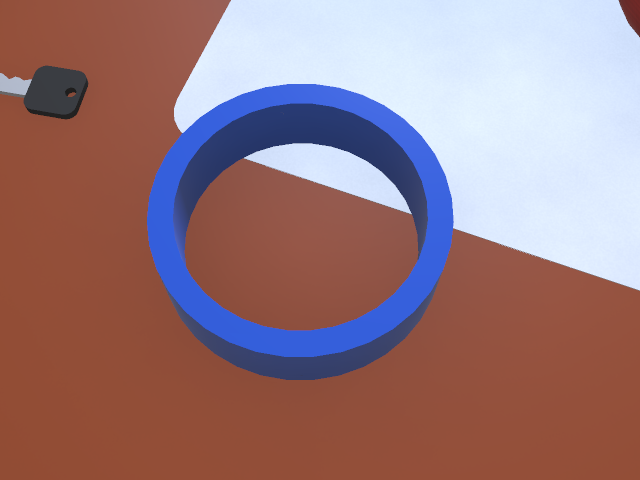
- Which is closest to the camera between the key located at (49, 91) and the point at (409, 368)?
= point at (409, 368)
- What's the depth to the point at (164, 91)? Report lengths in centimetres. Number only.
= 28.7
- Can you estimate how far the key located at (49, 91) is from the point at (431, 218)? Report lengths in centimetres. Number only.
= 14.3
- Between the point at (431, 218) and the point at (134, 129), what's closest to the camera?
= point at (431, 218)
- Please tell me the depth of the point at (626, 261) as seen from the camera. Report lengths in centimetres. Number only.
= 25.9
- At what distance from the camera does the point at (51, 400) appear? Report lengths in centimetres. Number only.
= 23.9
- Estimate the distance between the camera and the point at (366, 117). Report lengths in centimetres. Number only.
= 25.4
